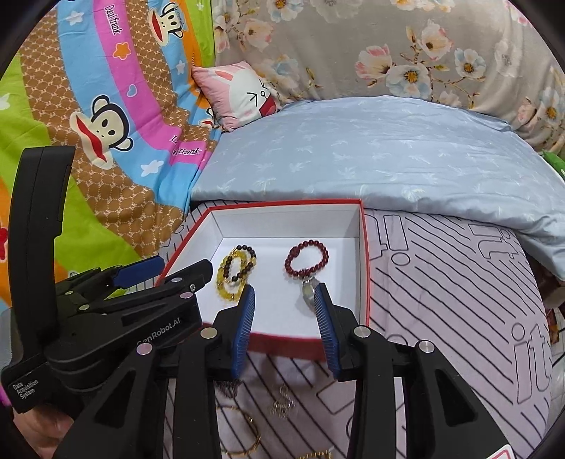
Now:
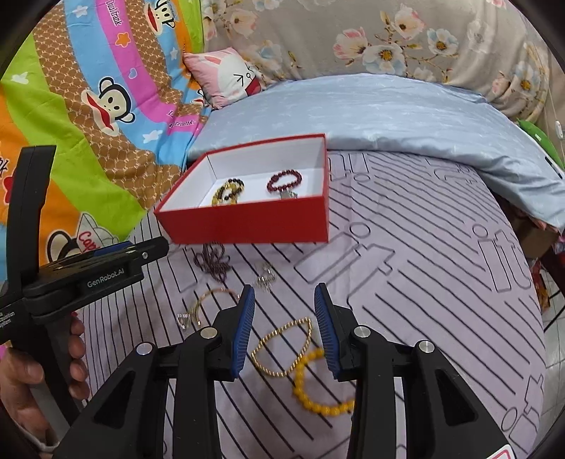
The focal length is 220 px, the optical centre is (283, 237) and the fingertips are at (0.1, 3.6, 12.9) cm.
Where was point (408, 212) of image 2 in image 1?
[450, 316]
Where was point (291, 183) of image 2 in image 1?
[315, 265]
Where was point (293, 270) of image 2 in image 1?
[315, 398]
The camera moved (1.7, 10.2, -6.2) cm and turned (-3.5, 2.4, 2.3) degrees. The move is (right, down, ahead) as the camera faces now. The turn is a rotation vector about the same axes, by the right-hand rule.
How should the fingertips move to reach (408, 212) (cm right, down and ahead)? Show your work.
Match in image 1: (450, 316)
Lens distortion: too large to triangulate
Estimated depth: about 25.5 cm
Right of the camera: about 16.4 cm
Down from the camera: about -3.3 cm
From the fingertips = (right, down, depth) - fingertips = (16.4, -3.3, 25.5) - (0.1, 3.6, 12.9) = (16.3, -6.9, 12.6) cm
Would the fingertips close on that exact spot? no
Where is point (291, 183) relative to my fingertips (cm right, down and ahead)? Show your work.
Match in image 1: (315, 265)
Lens distortion: small
With the camera's turn undone = (315, 265) rotated by (3.5, -2.4, -2.3) degrees = (306, 250)
Disparity in y = 250 - 183 = 67 px
Pixels from centre = 250 - 237 = 13 px
Depth = (focal length * move down - pixels from centre * move ahead) / disparity = (220 * 10.2 - 13 * (-6.2)) / 67 = (2244 - (-80.6)) / 67 = 2324.6 / 67 = 34.7 cm
Right of the camera: about 1.2 cm
Down from the camera: about -8.8 cm
From the fingertips = (right, down, depth) - fingertips = (1.2, -8.8, 34.7) - (0.1, 3.6, 12.9) = (1.1, -12.4, 21.8) cm
Would the fingertips close on that exact spot? no
